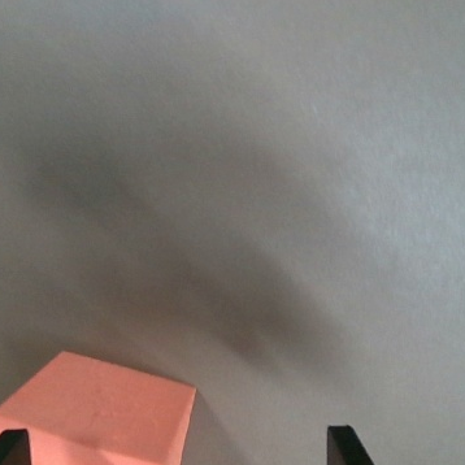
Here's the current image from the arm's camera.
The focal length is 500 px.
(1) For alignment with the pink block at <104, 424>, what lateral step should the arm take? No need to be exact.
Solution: left: 3 cm
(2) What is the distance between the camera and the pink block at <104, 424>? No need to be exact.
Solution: 18 cm
